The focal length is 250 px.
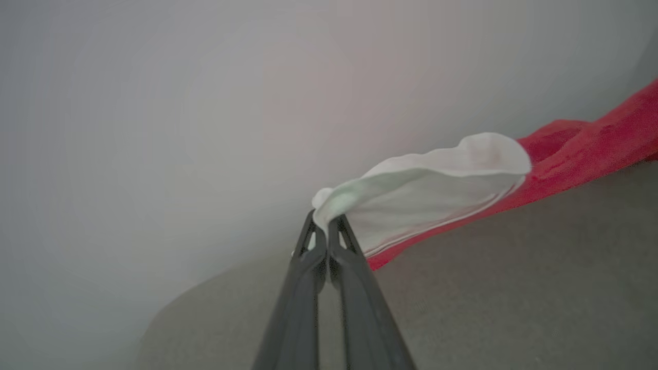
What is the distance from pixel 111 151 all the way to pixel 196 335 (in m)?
0.284

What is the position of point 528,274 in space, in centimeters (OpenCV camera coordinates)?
(20.0, 9.8, 24.7)

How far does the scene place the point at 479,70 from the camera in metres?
0.365

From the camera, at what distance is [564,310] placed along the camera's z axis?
0.708ft

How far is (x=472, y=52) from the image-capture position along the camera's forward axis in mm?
345

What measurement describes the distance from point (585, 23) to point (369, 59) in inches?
12.60

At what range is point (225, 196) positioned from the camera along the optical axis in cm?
44.4

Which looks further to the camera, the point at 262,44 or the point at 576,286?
the point at 262,44

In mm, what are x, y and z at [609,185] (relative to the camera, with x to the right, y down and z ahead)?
(334, 11, 286)

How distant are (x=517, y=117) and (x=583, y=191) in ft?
0.614

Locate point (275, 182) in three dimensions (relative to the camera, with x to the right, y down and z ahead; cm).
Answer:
(-9.2, 1.0, 44.0)

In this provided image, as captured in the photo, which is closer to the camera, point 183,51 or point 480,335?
point 480,335

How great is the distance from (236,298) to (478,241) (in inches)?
12.56

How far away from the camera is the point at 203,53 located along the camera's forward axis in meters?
0.300

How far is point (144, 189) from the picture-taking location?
0.409 meters

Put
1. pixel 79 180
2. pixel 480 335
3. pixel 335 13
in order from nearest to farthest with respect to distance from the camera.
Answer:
pixel 480 335 → pixel 335 13 → pixel 79 180

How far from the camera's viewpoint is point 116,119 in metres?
0.329

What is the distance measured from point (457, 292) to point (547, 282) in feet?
0.272

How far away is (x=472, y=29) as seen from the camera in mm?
322

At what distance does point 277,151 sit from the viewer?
40.0 cm

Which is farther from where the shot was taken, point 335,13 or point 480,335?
point 335,13

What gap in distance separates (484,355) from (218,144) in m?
0.398

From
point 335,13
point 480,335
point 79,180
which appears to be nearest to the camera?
point 480,335
